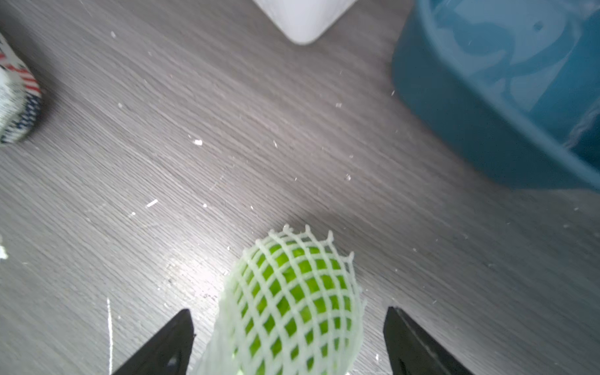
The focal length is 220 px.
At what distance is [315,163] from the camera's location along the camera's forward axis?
0.17m

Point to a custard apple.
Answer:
(290, 287)

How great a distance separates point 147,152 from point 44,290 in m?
0.13

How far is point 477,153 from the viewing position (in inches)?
5.67

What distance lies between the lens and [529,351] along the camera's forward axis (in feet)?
0.49

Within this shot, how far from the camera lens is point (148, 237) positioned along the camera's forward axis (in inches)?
6.55

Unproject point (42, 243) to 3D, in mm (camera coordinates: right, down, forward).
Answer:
(-204, 42, 168)

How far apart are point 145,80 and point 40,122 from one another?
0.09 metres

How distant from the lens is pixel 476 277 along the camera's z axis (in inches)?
6.15

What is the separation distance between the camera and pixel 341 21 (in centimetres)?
17.5

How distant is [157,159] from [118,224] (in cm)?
5.6

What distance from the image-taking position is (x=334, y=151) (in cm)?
16.8

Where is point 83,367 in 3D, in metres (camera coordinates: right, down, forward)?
(-0.163, 0.127, 0.159)

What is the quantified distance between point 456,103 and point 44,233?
0.30 metres

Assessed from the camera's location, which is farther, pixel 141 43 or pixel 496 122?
pixel 141 43

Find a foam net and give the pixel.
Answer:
(214, 359)

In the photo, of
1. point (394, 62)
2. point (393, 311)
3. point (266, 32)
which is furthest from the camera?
point (266, 32)

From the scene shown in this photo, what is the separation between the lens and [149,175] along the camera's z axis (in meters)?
0.17

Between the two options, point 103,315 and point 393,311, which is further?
point 103,315
